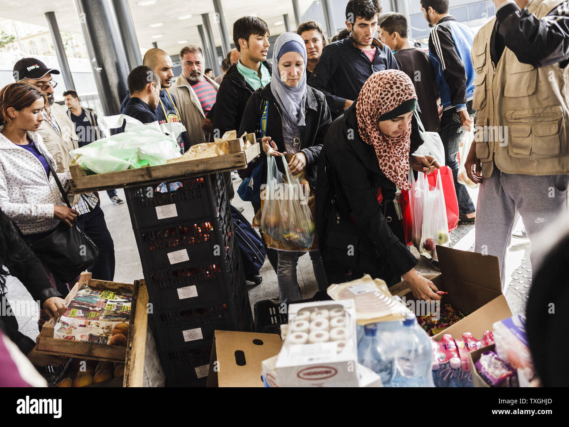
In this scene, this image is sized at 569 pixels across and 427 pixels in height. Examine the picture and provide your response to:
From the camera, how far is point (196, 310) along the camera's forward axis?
207 centimetres

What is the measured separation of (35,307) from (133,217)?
2209 millimetres

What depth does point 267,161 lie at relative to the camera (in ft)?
7.75

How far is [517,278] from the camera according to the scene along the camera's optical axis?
3.02 metres

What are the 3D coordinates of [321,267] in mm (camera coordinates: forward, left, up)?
(2729, -240, -344)

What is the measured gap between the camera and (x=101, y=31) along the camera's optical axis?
5.20 m

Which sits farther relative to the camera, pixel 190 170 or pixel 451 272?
pixel 451 272

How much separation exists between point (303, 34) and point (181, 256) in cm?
287

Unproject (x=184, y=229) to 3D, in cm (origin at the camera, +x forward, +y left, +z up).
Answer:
(192, 45, -7)

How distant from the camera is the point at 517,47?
1.75 m

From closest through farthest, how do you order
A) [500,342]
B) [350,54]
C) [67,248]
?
[500,342]
[67,248]
[350,54]

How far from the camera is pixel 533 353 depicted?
2.59 feet

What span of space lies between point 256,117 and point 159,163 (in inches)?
37.0

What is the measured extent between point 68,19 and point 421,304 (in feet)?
50.9

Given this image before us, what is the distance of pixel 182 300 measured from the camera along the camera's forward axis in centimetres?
196

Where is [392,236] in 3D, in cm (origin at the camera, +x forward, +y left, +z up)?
(197, -50, -11)

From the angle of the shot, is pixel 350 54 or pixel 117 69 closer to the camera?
pixel 350 54

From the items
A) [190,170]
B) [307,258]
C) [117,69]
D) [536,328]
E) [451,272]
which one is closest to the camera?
[536,328]

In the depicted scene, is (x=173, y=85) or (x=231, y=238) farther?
(x=173, y=85)

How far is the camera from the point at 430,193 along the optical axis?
8.41ft

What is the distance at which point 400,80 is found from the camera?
188 cm

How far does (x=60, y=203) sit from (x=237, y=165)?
142 cm

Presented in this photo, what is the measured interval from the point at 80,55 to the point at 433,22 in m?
20.1
